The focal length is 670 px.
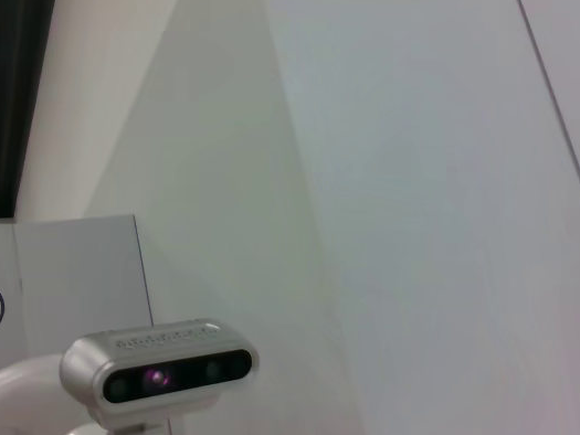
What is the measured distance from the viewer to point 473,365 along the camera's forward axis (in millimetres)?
693

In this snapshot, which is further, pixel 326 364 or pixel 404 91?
pixel 326 364

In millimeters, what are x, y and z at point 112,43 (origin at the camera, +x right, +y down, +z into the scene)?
(-650, -636, 2456)

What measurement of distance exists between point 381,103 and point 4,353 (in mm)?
1952

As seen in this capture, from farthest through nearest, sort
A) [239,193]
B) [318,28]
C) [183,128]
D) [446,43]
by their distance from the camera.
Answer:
[183,128]
[239,193]
[318,28]
[446,43]

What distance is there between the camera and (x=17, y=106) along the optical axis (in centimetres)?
492.4

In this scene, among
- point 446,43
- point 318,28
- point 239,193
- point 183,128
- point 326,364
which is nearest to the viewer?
point 446,43

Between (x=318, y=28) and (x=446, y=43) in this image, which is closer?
(x=446, y=43)

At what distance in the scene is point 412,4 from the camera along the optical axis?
2.548ft

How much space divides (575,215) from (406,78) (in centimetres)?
28.9

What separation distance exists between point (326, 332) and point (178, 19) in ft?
3.249

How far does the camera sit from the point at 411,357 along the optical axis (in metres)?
0.791

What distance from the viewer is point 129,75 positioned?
7.425 feet

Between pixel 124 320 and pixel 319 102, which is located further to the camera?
pixel 124 320

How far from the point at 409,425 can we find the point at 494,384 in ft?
0.563

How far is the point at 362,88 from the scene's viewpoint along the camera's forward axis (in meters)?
0.875

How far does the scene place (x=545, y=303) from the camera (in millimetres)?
607

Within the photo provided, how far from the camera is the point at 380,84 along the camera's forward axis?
0.837 metres

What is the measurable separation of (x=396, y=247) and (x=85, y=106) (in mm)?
2457

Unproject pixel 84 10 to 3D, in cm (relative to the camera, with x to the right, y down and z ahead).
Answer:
(-87.4, -88.2, 286.6)

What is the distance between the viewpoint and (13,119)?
506.5 centimetres

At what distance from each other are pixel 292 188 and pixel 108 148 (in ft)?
5.148

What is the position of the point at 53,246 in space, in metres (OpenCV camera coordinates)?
(-0.887, 0.110, 2.506)
